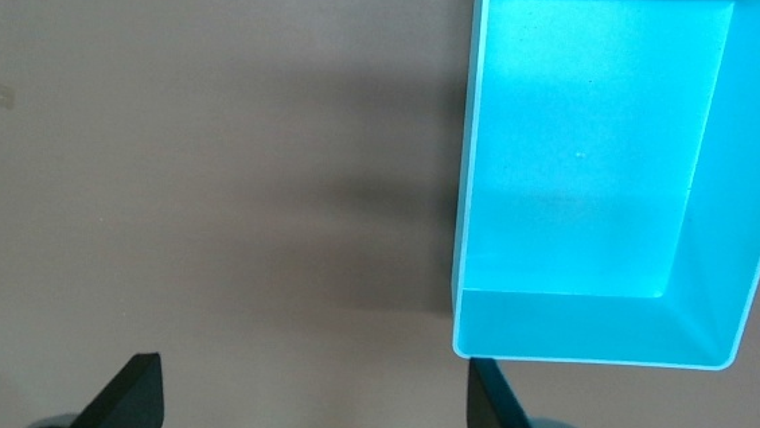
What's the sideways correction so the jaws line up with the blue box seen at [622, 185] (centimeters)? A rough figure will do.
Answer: Around 27 centimeters right.
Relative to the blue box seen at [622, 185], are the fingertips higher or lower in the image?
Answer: The fingertips are lower in the image.
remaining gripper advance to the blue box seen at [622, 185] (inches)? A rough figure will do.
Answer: Around 13 inches forward.
